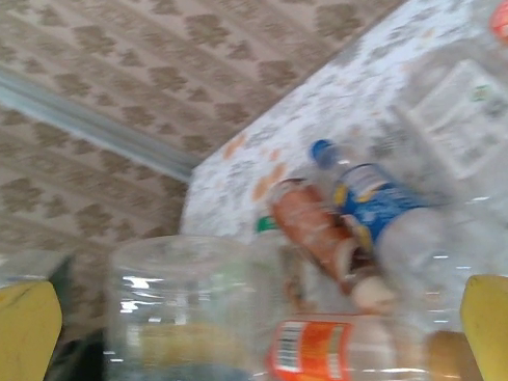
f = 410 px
### After rotating the image a quarter turn to the left, would the blue-capped bottle seen at (392,221) sit above or below the orange-label bottle seen at (306,356)? Answer in JSON.
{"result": "above"}

### As the camera sees it, on which side, left or right, is the orange-label bottle seen at (306,356) free to be touched without a sideways swipe also catching the blue-capped bottle seen at (392,221)? Answer in JSON.
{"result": "left"}

